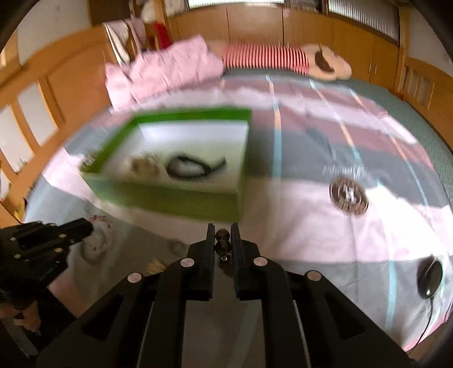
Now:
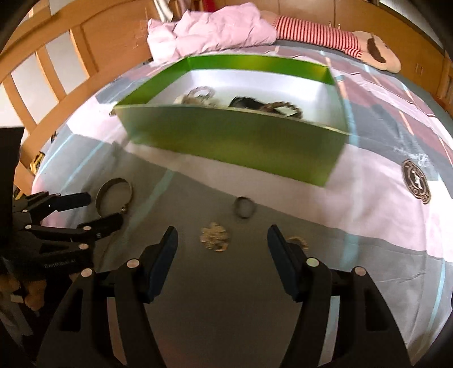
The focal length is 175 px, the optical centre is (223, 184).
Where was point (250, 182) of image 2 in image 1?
[181, 228]
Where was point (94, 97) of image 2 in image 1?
[63, 148]
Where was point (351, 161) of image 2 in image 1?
[270, 195]
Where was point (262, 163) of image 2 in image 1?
[188, 213]
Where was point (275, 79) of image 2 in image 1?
[207, 127]
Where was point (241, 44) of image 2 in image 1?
[189, 83]
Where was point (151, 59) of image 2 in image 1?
[111, 105]
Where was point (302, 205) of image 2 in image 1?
hidden
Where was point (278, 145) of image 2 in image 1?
[192, 201]
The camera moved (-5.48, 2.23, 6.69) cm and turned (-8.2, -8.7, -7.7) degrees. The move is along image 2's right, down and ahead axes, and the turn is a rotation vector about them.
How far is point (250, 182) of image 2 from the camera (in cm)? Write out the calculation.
Same point in image 1: (181, 228)
Lens distortion: small
With the camera's turn undone = (181, 228) rotated by (8.2, 8.7, 7.7) degrees = (205, 197)
Parallax in x = 205 − 250 = -45 px
Pixels from centre = 205 − 223 = -18 px
Depth = (focal length × move right − pixels from centre × move ahead) / parallax = (175 × (-5.48) − (-18) × 6.69) / (-45) = (-959 − (-120.42)) / (-45) = -838.58 / (-45) = 18.6 cm
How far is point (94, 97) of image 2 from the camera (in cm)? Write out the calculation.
Same point in image 1: (63, 148)
Lens distortion: too large to triangulate
Depth by eye ≈ 40.5 cm
